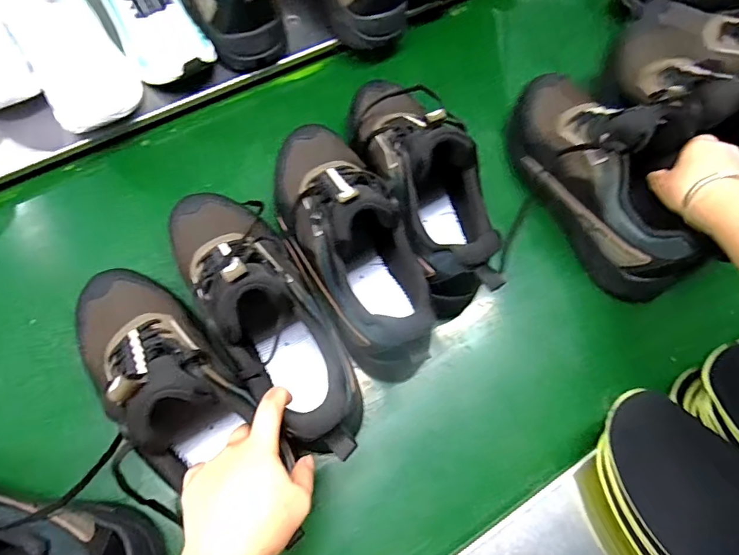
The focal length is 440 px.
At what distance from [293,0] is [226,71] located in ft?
0.576

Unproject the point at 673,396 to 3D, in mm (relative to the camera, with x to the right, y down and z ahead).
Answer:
(292, 114, 436)

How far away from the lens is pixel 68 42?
513mm

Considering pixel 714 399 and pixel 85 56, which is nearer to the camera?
pixel 714 399

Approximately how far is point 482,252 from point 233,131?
362 millimetres

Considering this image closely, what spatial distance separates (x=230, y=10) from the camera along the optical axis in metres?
0.487

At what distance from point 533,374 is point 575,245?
158mm

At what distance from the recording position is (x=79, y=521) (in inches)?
13.09

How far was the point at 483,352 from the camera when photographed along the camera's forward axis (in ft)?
1.545

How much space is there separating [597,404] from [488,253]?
21.1 cm

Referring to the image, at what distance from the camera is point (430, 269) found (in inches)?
16.16

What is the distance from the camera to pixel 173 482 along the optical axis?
0.314 m

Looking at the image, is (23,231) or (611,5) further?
(611,5)

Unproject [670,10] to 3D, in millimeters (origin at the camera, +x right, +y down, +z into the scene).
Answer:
(385, -342, 579)

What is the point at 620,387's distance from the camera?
0.461 m

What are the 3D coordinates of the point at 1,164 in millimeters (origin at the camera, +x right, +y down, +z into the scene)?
(-431, -132, 501)

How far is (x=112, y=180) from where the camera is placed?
506mm

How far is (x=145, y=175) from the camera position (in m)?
0.516

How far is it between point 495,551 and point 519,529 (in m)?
0.028

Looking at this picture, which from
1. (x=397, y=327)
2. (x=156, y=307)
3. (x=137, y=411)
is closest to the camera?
(x=137, y=411)

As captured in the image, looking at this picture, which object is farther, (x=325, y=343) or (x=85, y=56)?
(x=85, y=56)

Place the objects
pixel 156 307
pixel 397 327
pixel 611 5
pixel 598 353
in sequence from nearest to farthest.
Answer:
1. pixel 397 327
2. pixel 156 307
3. pixel 598 353
4. pixel 611 5

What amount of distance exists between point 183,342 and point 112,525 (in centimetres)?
15.7
